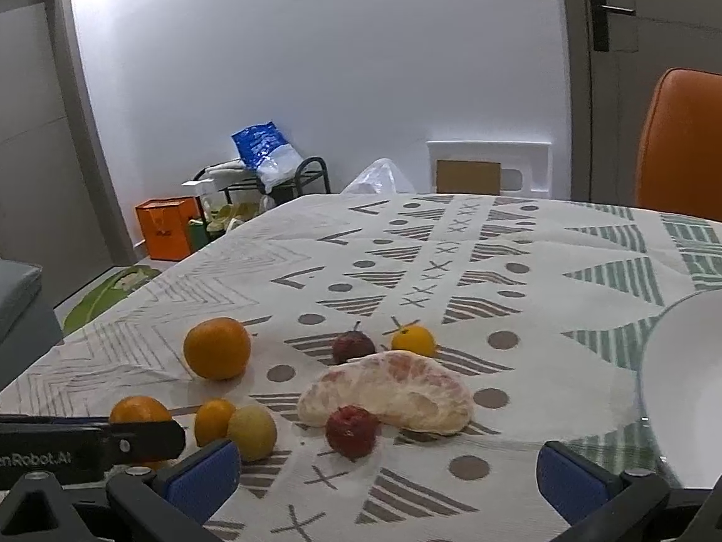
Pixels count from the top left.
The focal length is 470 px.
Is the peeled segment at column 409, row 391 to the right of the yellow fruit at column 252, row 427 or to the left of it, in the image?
Right.
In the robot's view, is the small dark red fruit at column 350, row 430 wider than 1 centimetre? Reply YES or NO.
YES.
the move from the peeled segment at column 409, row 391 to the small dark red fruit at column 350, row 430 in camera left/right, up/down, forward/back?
Left by 2.9 centimetres, down by 1.6 centimetres, back by 1.9 centimetres.
